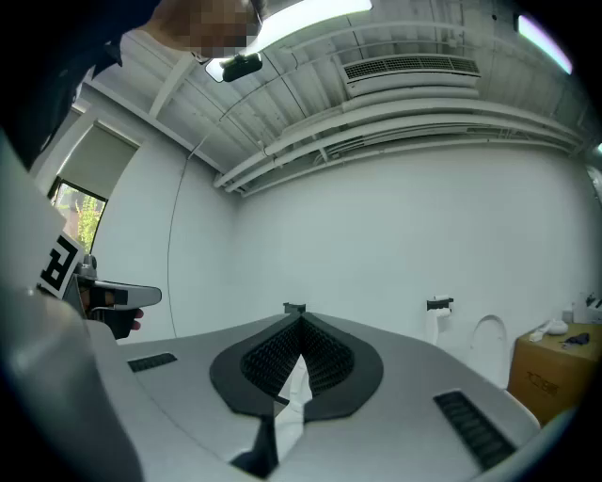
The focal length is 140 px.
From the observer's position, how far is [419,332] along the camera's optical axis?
72.8 cm

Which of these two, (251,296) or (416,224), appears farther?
(251,296)

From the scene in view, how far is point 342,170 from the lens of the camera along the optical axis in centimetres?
138.5

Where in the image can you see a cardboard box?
(554, 362)

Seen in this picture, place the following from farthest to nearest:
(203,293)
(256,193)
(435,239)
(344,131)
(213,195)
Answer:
(256,193) → (213,195) → (203,293) → (344,131) → (435,239)

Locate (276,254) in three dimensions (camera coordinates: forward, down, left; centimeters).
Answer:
(148.5, 11.0, 28.0)

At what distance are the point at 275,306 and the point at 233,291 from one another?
2.266ft

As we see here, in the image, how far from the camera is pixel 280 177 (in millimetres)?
1840

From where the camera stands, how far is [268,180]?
1.953 meters

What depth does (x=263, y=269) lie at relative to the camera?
1.507m

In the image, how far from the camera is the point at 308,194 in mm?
1503

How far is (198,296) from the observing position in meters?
1.400

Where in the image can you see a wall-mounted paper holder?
(440, 306)

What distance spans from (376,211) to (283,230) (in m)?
0.945

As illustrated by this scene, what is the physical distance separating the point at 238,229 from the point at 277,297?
1.167 m

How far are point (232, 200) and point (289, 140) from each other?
130.9 cm

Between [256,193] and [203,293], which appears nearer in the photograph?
[203,293]

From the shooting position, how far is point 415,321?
77.0cm

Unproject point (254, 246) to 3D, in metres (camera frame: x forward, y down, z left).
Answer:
(1.678, 0.023, 0.586)
